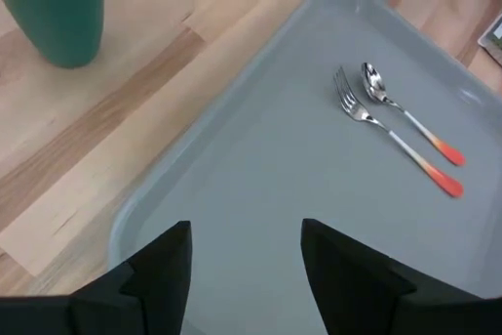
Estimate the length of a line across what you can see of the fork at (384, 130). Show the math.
True size: about 19.4 cm
Edges: (333, 79), (452, 196)
Size in pixels = sqrt((452 - 333)^2 + (196 - 79)^2) = 167 px
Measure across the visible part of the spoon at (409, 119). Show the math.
True size: about 15.9 cm
Edges: (362, 73), (455, 164)
Size in pixels = sqrt((455 - 362)^2 + (164 - 73)^2) = 130 px
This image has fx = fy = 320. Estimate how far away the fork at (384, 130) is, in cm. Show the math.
Distance = focal length * true size / size in pixels = 320 * 19.4 / 167 = 37.2 cm
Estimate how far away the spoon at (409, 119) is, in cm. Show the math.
Distance = focal length * true size / size in pixels = 320 * 15.9 / 130 = 39.1 cm
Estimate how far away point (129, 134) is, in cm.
29.2
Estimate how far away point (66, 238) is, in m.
0.26
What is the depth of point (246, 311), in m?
0.27
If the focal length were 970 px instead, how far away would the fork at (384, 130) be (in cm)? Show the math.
Distance = focal length * true size / size in pixels = 970 * 19.4 / 167 = 112.7 cm
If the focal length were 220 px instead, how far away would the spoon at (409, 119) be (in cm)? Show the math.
Distance = focal length * true size / size in pixels = 220 * 15.9 / 130 = 26.9 cm
